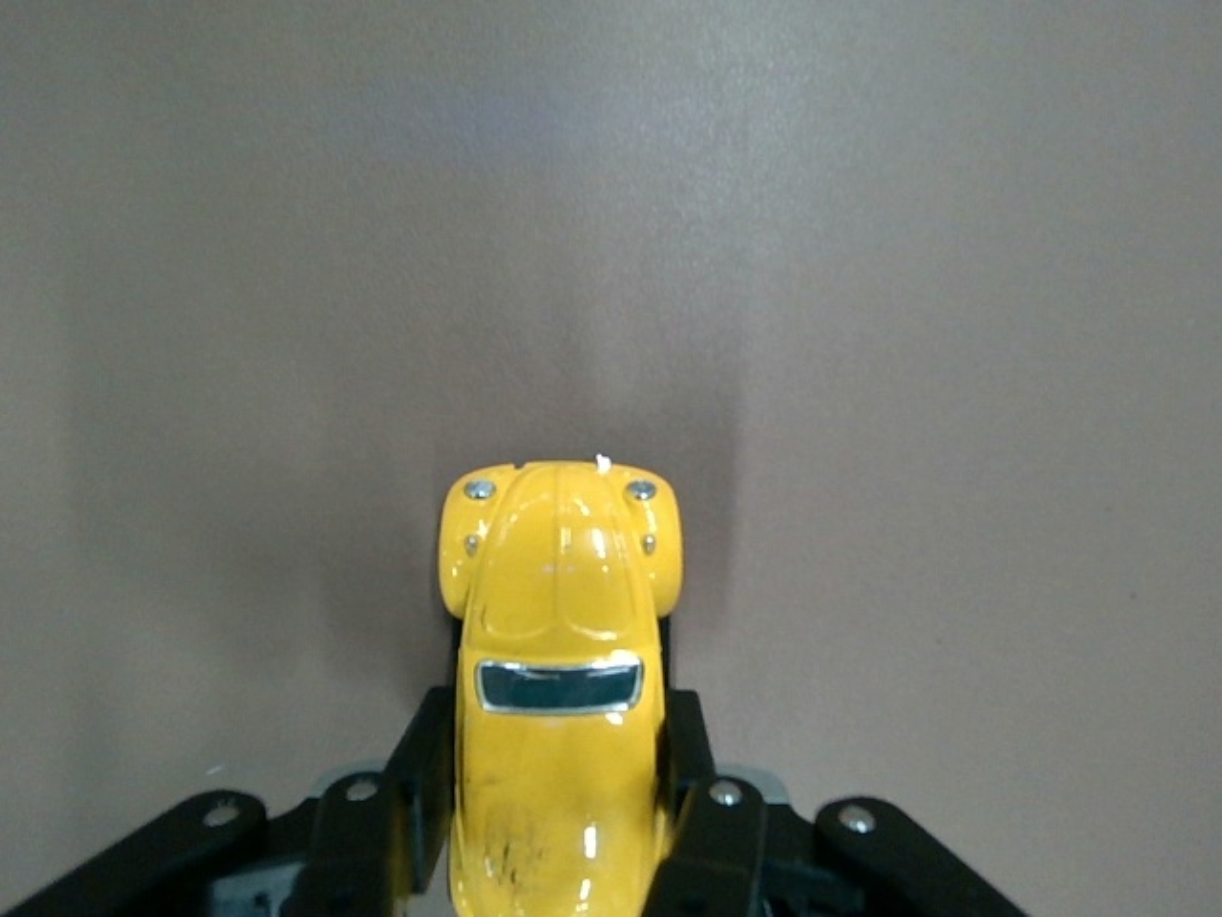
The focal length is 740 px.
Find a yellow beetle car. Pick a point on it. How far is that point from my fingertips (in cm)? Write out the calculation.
Where the fingertips would meet: at (567, 730), depth ≈ 16.4 cm
Yellow beetle car: at (558, 669), depth ≈ 12.3 cm
Ahead = object depth - fingertip depth = 12.3 - 16.4 = -4.1 cm
Right of the fingertips ≈ 0.1 cm
Down from the fingertips ≈ -2.5 cm
Straight-line distance = √(ahead² + right² + down²) = √((-4.1)² + 0.1² + (-2.5)²) = 4.8 cm
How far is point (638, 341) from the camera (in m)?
0.154
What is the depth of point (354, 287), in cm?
14.8
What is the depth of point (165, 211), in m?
0.144
